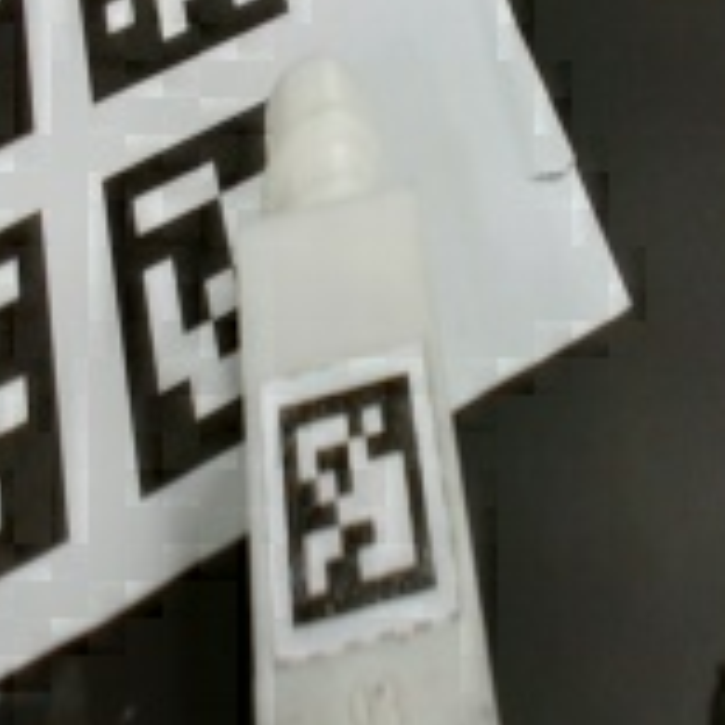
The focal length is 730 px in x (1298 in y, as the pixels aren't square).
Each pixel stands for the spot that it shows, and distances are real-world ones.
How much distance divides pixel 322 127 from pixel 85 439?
57 millimetres

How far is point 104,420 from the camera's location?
0.468ft

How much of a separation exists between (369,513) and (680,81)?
106 mm

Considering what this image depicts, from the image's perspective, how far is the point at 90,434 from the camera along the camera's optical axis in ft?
0.465

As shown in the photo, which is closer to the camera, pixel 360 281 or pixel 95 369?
pixel 360 281

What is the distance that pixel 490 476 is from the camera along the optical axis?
136mm

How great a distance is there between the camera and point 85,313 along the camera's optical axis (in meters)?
0.151

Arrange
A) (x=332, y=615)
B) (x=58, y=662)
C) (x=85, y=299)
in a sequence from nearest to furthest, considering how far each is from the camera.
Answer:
(x=332, y=615), (x=58, y=662), (x=85, y=299)

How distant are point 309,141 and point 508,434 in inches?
1.91

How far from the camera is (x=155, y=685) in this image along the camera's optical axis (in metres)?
0.126

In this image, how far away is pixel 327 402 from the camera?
108 mm

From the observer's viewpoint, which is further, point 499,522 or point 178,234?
point 178,234

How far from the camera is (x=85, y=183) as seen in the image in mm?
162

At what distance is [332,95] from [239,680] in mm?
60

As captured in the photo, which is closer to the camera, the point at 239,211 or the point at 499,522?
the point at 499,522

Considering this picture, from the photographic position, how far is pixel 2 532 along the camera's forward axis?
0.446 ft

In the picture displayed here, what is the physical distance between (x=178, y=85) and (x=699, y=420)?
0.119 meters

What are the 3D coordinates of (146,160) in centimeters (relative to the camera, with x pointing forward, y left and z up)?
(16.4, 4.8, 2.5)

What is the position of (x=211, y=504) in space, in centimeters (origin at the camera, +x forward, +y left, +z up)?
(13.6, 2.8, -1.5)

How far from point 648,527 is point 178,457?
0.087 m

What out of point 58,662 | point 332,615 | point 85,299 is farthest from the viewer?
point 85,299

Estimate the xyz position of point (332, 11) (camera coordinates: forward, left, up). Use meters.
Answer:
(0.177, 0.007, 0.048)

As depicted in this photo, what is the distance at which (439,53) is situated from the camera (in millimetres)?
171
